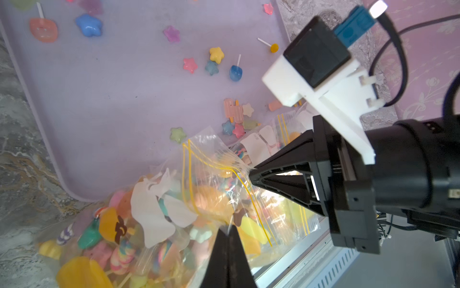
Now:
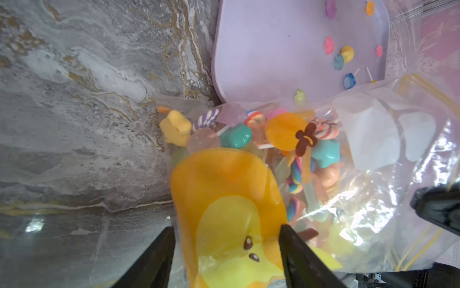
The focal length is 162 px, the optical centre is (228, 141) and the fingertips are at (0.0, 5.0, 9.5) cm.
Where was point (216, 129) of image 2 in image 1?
[75, 238]
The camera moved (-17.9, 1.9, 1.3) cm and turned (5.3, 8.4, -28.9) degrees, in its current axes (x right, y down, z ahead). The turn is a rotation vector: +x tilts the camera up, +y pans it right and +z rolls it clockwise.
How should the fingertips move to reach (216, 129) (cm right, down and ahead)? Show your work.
Same point in image 1: (75, 238)
Lens distortion: small
Corrected for the turn = (75, 238) rotated by (-5.3, -8.4, 28.9) degrees = (-28, 164)
Shift in x = -28 - 216 = -244 px
Pixels from centre = -28 - 228 = -256 px
Depth = (focal length · move right - pixels from centre · move ahead) / shift = (162 · (-17.9) - (-256) · 1.3) / (-244) = (-2899.8 - (-332.8)) / (-244) = -2567 / (-244) = 10.5 cm
Right of the camera = (x - centre x) · depth / focal length = (216 - 228) · 10.5 / 162 = -0.8 cm
Down from the camera = (y - centre y) · depth / focal length = (129 - 141) · 10.5 / 162 = -0.8 cm
Offset = (right, down, depth) - fingertips = (-0.8, -0.8, 10.5) - (0.0, 5.0, 9.5) = (-0.8, -5.8, 1.0) cm
Between the fingers? no
